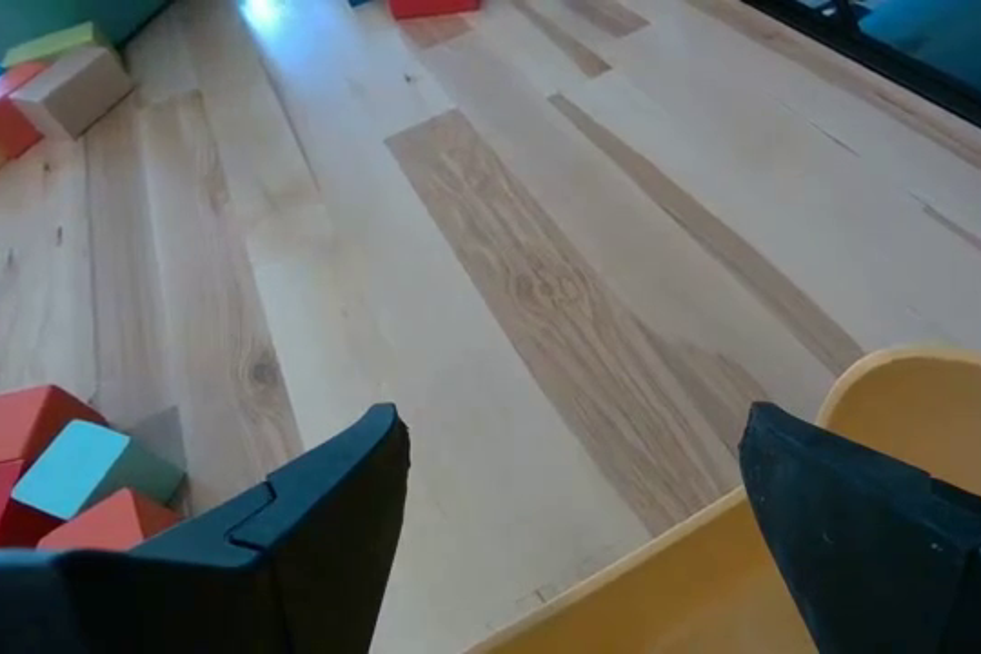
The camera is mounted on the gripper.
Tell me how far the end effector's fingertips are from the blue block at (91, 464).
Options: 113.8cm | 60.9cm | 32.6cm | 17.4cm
17.4cm
